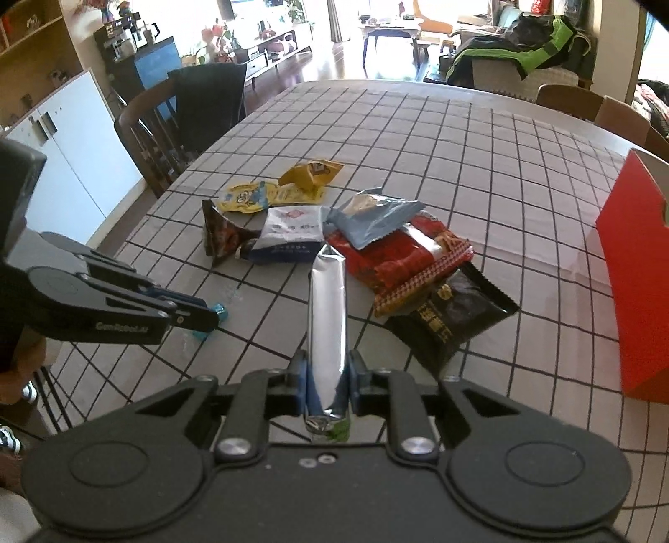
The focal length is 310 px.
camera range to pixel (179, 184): 392 mm
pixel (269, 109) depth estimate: 501 mm
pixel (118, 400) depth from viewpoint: 214 mm
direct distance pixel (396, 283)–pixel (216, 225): 168 mm
